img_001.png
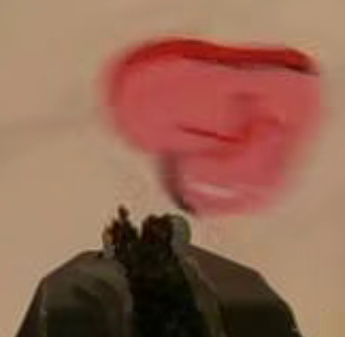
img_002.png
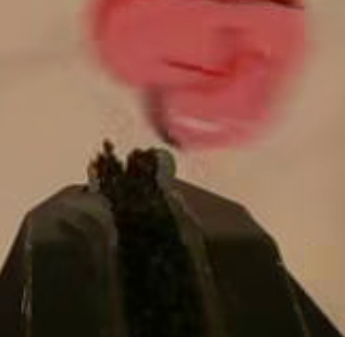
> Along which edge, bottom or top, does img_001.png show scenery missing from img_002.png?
Top.
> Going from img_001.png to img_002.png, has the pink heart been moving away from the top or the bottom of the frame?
The bottom.
